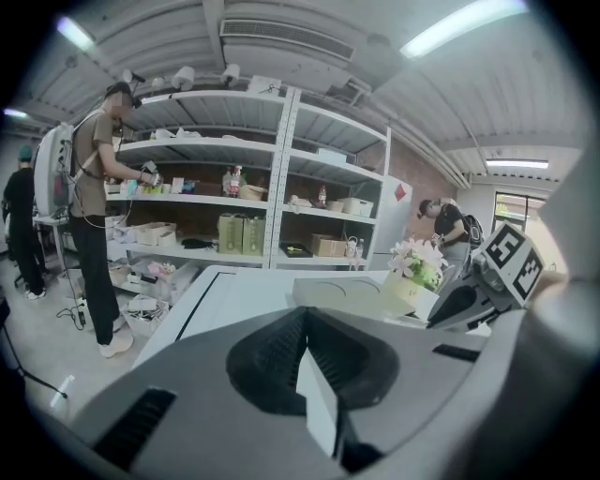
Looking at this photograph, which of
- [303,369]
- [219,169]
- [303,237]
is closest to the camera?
[303,369]

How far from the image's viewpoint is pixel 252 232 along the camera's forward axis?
3.400 ft

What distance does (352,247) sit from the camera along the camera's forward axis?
1360mm

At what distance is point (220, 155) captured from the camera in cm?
104.7

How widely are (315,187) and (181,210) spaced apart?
1611 millimetres

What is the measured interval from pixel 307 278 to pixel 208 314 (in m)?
0.240

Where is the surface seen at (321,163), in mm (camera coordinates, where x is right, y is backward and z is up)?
(151, -1051, 614)

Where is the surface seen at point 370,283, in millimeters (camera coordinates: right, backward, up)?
(192, -367, -123)

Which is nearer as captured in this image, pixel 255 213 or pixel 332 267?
pixel 255 213

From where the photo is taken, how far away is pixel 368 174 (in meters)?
1.126

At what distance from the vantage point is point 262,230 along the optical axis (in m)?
1.055

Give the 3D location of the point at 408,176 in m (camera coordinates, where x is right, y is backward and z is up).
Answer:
(1.897, -2.067, 1.135)

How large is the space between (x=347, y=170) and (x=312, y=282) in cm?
108.9

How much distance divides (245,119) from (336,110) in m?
1.254

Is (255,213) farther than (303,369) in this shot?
Yes

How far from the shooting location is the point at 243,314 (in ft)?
0.855

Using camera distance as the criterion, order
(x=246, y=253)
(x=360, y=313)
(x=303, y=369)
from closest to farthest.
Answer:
(x=303, y=369) → (x=360, y=313) → (x=246, y=253)

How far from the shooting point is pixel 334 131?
1201 millimetres

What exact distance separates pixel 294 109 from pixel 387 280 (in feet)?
4.158

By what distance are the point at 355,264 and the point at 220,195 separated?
131.8 cm

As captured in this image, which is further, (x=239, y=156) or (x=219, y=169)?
(x=219, y=169)

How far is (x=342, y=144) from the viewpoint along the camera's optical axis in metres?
1.462

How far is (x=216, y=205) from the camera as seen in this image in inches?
55.43
